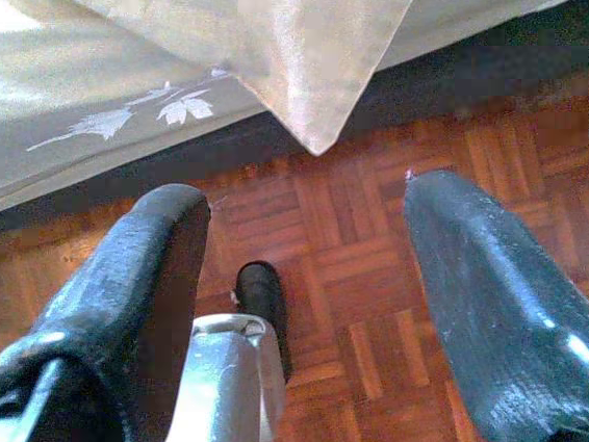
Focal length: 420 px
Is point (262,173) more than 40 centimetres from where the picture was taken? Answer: Yes
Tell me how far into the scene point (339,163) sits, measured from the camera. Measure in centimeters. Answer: The z-distance from the camera to point (339,163) is 66 centimetres.
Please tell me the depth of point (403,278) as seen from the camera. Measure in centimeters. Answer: Point (403,278) lies at roughly 66 centimetres from the camera.
